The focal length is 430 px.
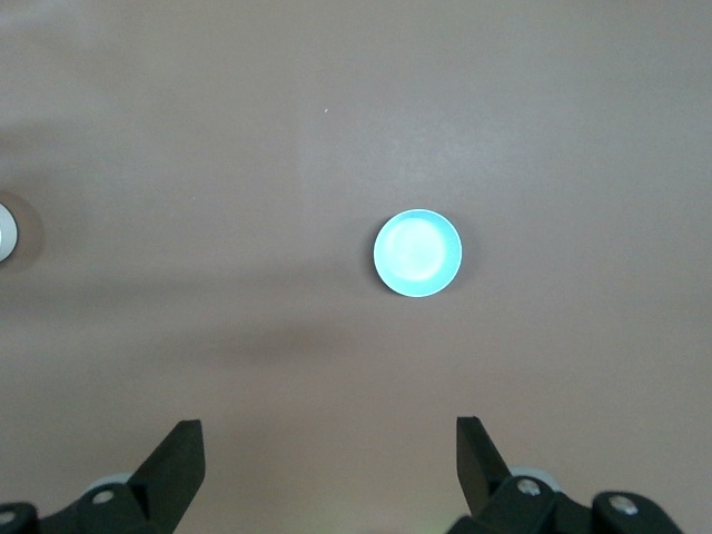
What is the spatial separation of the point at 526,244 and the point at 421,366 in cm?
24.2

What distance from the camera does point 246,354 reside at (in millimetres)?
656

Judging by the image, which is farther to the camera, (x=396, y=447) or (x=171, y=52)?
(x=396, y=447)

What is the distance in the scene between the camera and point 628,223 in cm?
62.1

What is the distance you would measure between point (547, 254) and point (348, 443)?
419 millimetres

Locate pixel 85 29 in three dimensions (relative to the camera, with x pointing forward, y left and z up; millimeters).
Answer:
(589, 378, 331)

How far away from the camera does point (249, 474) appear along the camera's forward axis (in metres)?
0.680

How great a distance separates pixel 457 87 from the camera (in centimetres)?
59.5

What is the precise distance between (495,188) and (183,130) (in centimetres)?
45.5

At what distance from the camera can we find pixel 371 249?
635 mm

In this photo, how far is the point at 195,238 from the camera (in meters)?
0.633

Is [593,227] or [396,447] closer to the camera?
[593,227]

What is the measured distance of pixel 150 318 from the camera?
648 millimetres

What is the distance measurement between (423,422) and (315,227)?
0.343 metres

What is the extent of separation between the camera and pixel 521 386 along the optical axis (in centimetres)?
66.1

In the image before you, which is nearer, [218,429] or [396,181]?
[396,181]

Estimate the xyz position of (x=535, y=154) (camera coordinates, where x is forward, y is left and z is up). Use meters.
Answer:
(0.611, -0.252, 0.163)
